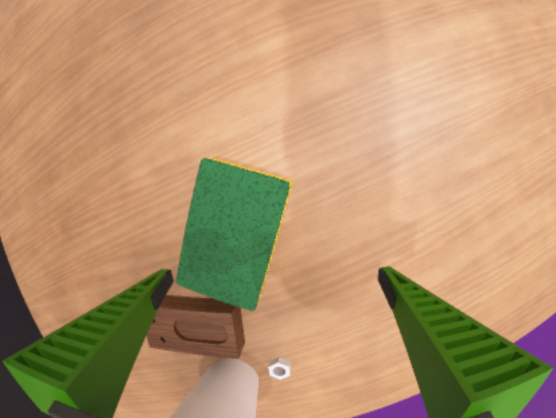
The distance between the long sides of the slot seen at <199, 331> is 2.4 centimeters.
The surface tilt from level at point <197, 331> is 1 degree.
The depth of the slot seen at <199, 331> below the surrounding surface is 0.5 centimeters.
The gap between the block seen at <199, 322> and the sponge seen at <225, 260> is 0.9 centimeters.
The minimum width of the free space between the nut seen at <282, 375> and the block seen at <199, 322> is 3.1 centimeters.
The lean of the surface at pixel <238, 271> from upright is 90 degrees.
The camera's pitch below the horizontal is 79 degrees.
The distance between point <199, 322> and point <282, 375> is 9.5 centimeters.
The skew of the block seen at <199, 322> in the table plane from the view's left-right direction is 3 degrees.
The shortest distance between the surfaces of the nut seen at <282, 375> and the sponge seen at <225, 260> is 6.9 centimeters.
